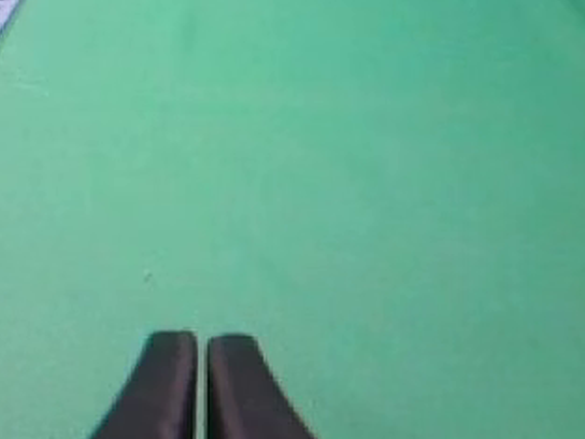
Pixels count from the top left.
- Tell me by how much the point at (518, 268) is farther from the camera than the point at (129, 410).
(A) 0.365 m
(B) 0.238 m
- B
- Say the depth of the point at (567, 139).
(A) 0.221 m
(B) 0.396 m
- B
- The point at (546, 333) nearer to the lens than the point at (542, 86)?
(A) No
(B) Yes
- B
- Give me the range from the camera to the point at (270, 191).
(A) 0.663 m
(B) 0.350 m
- B
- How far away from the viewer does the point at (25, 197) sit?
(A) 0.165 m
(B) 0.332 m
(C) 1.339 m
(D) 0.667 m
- B
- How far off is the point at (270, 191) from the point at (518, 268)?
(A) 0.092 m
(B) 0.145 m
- A
